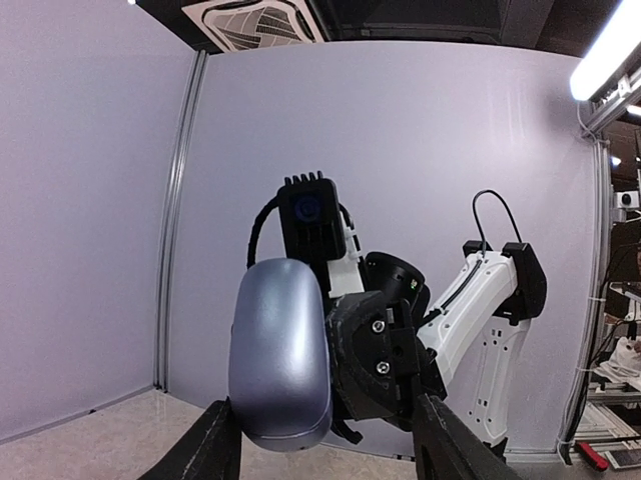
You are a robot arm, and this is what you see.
Question: Is the surface at column 263, row 72 farther from the camera than the surface at column 605, row 275, or is it the other way around?
Answer: the surface at column 263, row 72

Question: i need the depth for the surface at column 148, row 159
Round it.
Answer: 0.79m

Question: Which is closer: the surface at column 231, row 144, the surface at column 109, row 21?
Answer: the surface at column 109, row 21

Question: Find the depth of the surface at column 431, row 33. Round it.
Answer: 2.63m

Question: Is it more than 2m from the camera to the surface at column 181, row 179?
Answer: no

Question: I'd like to know the distance between the surface at column 605, row 275 and the surface at column 431, row 33. Round it.
Answer: 2.82m

